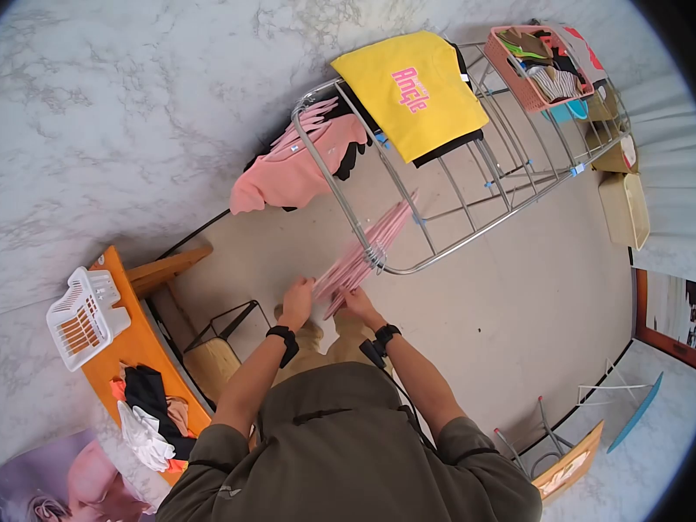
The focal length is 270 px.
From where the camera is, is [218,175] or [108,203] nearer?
[108,203]

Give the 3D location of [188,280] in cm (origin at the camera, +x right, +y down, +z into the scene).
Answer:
(-86.6, 10.0, 127.6)

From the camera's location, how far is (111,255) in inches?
23.30

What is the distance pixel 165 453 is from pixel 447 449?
89.4 centimetres

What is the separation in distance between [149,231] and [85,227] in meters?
0.388

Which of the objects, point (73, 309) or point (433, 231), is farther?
point (433, 231)

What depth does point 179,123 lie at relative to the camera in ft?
1.497

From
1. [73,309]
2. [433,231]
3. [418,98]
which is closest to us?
[418,98]

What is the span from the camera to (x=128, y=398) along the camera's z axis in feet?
1.907

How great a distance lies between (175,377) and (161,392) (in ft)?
0.335

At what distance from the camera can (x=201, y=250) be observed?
1.231 metres

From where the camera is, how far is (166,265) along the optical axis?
93.6 cm

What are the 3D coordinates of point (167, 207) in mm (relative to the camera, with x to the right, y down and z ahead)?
(-645, -203, 797)

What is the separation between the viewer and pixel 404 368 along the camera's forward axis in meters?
0.454

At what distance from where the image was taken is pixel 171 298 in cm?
113.9

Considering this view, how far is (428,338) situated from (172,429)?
140.5 cm

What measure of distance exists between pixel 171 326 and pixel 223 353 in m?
0.584

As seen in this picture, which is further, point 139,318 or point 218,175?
point 218,175

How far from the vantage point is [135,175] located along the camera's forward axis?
1.653 feet

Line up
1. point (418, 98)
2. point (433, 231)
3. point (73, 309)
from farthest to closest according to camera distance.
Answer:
point (433, 231)
point (73, 309)
point (418, 98)

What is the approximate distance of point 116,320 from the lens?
1.954 ft

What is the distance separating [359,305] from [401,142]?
14.64 inches

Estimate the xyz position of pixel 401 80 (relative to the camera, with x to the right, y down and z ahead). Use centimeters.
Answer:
(12.6, -39.1, 47.5)
